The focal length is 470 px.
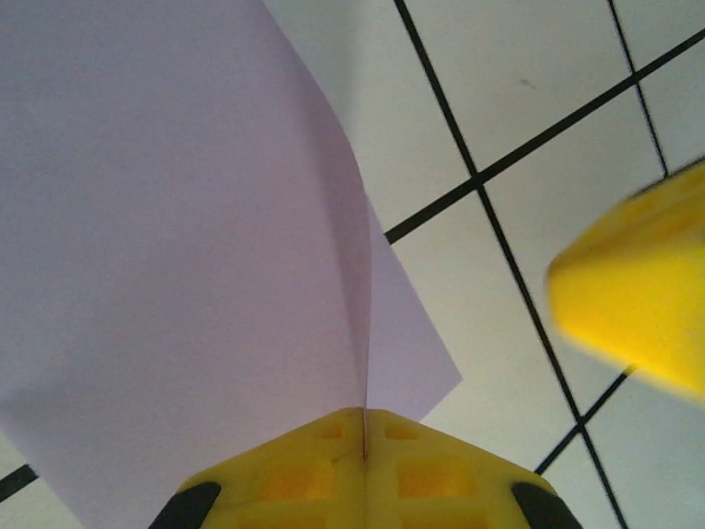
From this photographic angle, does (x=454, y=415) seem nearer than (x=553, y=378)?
Yes

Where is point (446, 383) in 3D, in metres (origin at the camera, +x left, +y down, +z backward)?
(-0.029, 0.037, -0.145)

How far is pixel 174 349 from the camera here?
0.354ft

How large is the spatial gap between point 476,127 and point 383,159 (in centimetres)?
3.8

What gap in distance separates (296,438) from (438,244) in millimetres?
82

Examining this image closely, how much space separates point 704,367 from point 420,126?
93mm

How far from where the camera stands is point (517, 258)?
159 millimetres

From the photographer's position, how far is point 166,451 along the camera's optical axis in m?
0.107

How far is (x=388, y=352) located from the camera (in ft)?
0.442

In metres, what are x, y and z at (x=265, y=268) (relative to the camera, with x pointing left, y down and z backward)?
(0.022, 0.001, -0.118)

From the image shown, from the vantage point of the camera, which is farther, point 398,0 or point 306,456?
point 398,0

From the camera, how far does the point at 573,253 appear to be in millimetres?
109

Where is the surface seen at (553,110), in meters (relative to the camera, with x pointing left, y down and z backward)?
(-0.073, -0.056, -0.168)

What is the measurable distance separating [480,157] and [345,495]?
0.119 metres

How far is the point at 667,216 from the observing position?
9.7 cm

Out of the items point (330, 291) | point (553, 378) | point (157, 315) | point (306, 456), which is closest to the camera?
point (306, 456)

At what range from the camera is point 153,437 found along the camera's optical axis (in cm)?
10.6

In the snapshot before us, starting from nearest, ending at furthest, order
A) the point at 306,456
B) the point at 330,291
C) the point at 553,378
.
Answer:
the point at 306,456, the point at 330,291, the point at 553,378

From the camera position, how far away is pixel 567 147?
171 millimetres

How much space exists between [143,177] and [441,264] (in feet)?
0.285

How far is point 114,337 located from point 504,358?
0.117 metres

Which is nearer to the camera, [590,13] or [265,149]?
[265,149]

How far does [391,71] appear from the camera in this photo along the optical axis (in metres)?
0.136
